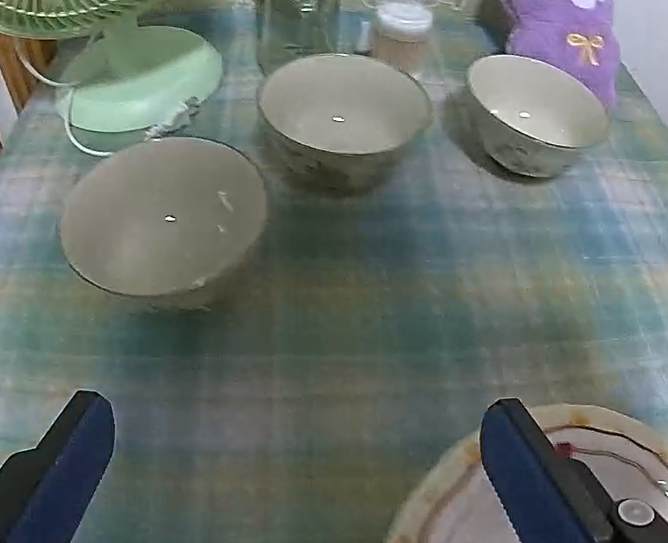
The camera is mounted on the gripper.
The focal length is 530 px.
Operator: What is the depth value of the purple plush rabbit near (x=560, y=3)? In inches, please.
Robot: Its depth is about 17.4 in.
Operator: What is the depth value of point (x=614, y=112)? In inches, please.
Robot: Its depth is about 20.0 in.
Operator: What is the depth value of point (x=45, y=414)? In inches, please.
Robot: Its depth is about 10.9 in.
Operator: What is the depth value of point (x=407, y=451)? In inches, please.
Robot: Its depth is about 11.4 in.
